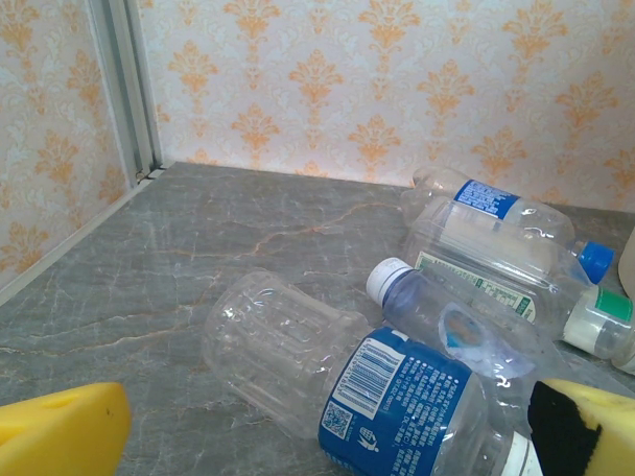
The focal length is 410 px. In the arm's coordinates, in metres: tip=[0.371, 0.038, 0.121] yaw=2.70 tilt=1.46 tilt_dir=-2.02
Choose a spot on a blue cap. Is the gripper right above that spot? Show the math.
Blue cap: at (596, 258)
Where the gripper would land: below the picture
Error right in the picture ≈ 0.194 m
Error up in the picture ≈ 0.177 m
Picture right, in the arm's axes = (cos(yaw), sin(yaw)) = (cos(2.70), sin(2.70)) = (-0.904, 0.427)
Picture up, in the arm's axes = (-sin(yaw), cos(yaw)) = (-0.427, -0.904)
Move = error right × picture right + error up × picture up = 0.194 × (-0.904, 0.427) + 0.177 × (-0.427, -0.904) = (-0.251, -0.077) m
New position = tip + move = (0.371, 0.038) + (-0.251, -0.077) = (0.120, -0.039) m
Distance to move = √((-0.251)² + (-0.077)²) = 0.263 m
Lined up (within 0.02 m)? 0.263 ≥ 0.02, so no
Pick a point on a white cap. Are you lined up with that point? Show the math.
White cap: at (387, 271)
Where the gripper would land: below the picture
Error right in the picture ≈ 0.044 m
Error up in the picture ≈ 0.149 m
Picture right, in the arm's axes = (cos(yaw), sin(yaw)) = (cos(2.70), sin(2.70)) = (-0.904, 0.427)
Picture up, in the arm's axes = (-sin(yaw), cos(yaw)) = (-0.427, -0.904)
Move = error right × picture right + error up × picture up = 0.044 × (-0.904, 0.427) + 0.149 × (-0.427, -0.904) = (-0.103, -0.116) m
New position = tip + move = (0.371, 0.038) + (-0.103, -0.116) = (0.268, -0.078) m
Distance to move = √((-0.103)² + (-0.116)²) = 0.155 m
Lined up (within 0.02 m)? 0.155 ≥ 0.02, so no
